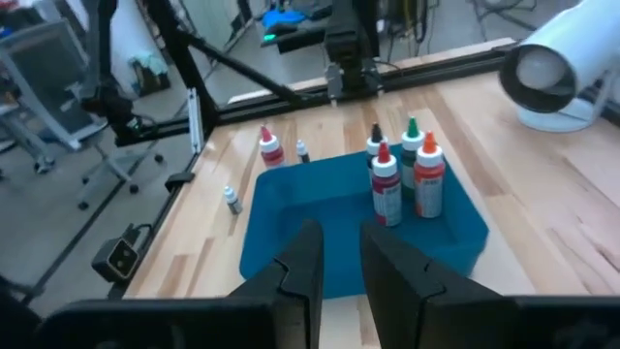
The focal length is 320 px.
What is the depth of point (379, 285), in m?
0.084
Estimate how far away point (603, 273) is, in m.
0.306
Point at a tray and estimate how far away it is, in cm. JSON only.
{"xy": [320, 189], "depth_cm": 47.6}
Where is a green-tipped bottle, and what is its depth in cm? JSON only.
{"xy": [412, 135], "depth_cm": 38.7}
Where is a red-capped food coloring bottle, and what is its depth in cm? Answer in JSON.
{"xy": [386, 175], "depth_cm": 36.1}
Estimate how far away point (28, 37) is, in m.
1.847
